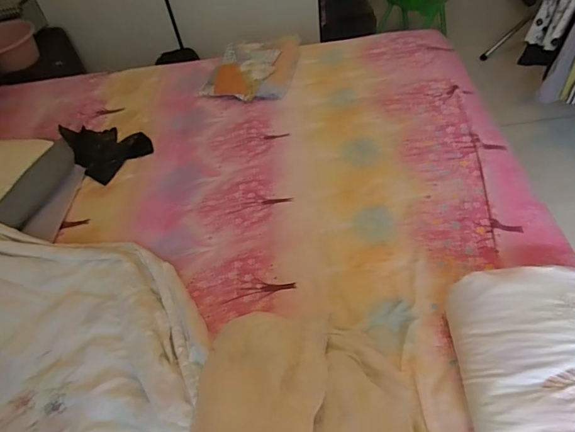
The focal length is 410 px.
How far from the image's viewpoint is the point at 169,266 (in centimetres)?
110.3

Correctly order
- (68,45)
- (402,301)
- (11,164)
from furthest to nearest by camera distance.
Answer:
(68,45)
(11,164)
(402,301)

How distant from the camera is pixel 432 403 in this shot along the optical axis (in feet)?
2.69

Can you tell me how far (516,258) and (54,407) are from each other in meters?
1.12

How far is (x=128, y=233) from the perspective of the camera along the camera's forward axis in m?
1.21

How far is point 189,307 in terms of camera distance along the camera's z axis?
0.95 metres

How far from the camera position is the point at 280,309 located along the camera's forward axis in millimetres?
1002

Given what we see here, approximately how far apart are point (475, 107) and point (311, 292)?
908 mm

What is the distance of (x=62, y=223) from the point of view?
1.27 meters

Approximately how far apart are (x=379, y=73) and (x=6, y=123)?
1472 millimetres

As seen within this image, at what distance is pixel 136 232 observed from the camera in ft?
3.96

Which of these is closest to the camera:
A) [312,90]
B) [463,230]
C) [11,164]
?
[463,230]

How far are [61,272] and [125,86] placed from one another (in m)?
1.01

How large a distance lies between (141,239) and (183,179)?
279 mm

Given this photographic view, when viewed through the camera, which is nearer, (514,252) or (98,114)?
(514,252)

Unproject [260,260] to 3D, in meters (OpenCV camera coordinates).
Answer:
(-0.072, 0.120, 1.115)

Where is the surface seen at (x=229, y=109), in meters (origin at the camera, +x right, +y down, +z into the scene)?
(-0.224, -0.414, 1.604)

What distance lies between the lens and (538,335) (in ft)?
2.39

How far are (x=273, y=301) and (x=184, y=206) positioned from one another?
1.470 feet

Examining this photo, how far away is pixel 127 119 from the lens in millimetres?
1658

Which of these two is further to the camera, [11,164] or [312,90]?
[312,90]

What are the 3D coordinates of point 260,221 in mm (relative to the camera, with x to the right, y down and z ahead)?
(-80, 16, 1203)

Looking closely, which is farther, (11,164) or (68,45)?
(68,45)
